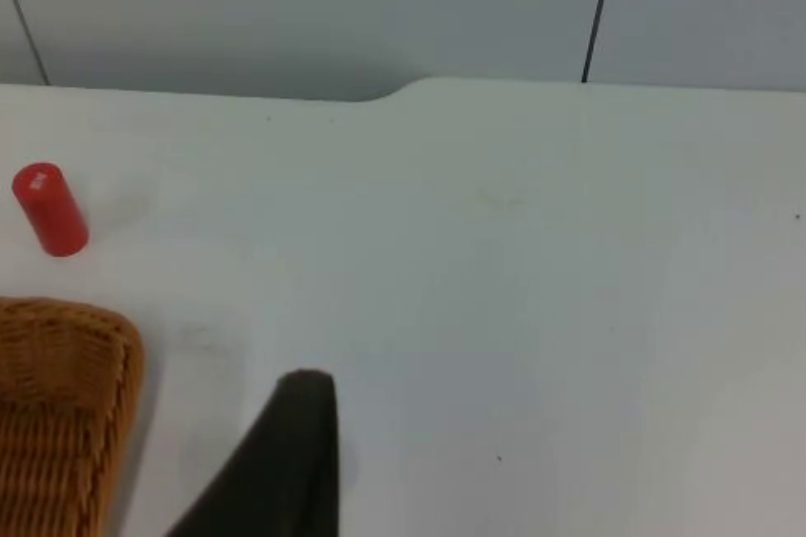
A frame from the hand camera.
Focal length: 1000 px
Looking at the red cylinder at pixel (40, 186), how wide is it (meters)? 0.027 m
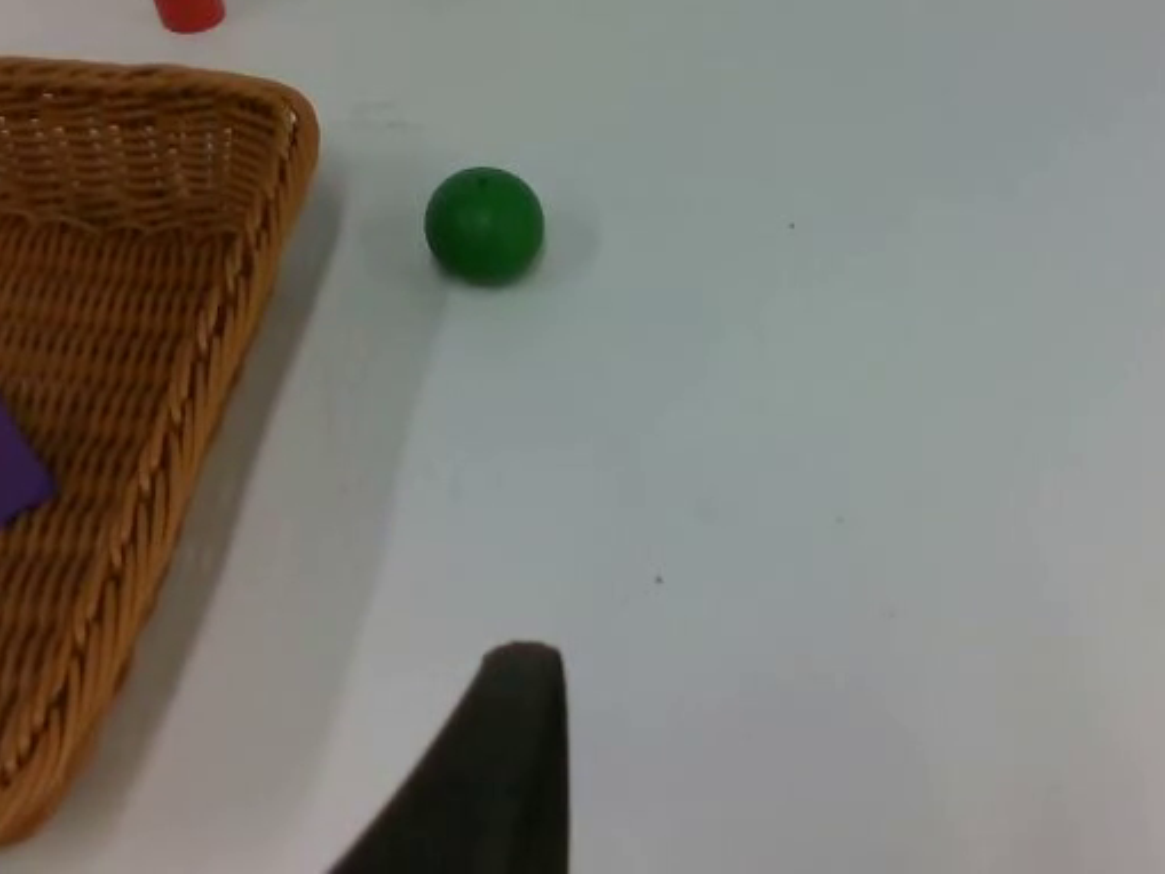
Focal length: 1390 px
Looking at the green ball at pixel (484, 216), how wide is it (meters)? 0.043 m
